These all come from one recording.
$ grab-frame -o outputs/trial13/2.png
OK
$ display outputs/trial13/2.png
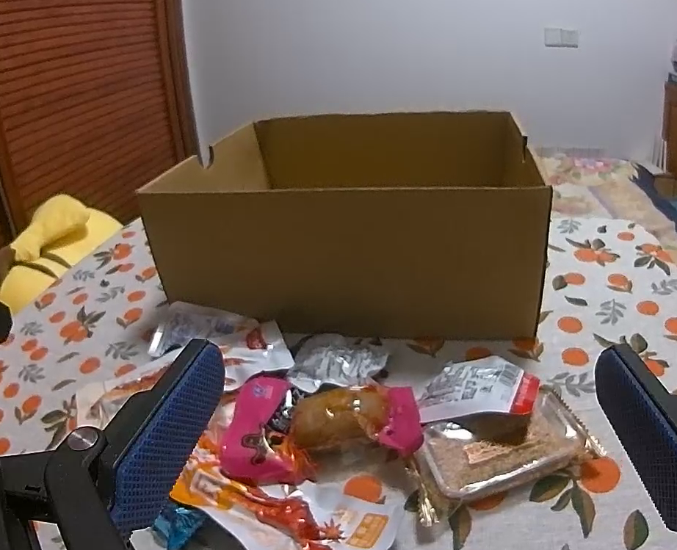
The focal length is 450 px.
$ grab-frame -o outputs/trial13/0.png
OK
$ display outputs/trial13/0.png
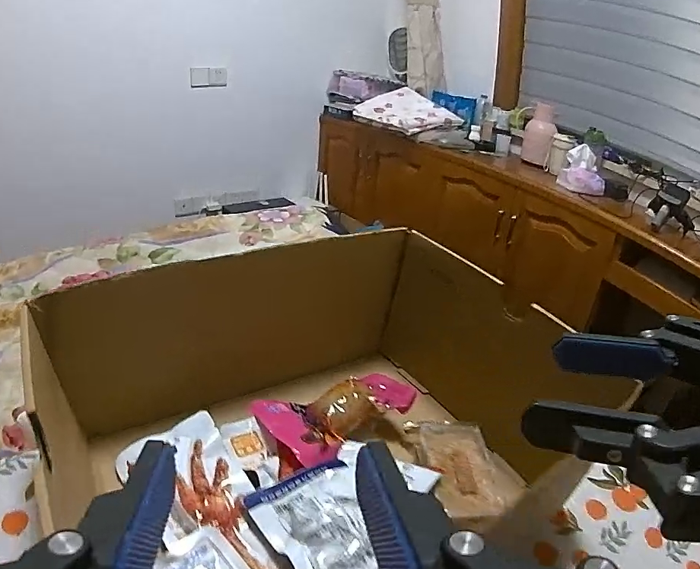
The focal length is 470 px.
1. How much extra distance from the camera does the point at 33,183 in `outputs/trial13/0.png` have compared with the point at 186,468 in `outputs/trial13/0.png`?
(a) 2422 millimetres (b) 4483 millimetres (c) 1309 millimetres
(c)
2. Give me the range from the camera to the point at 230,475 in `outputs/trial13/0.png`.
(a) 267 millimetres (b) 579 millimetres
(a)
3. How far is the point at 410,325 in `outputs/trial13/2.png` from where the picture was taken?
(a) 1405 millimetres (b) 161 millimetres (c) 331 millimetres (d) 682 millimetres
(c)
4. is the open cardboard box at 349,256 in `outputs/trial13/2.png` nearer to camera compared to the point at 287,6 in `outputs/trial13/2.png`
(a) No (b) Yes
(b)
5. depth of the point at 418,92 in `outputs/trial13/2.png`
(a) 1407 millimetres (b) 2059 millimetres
(b)
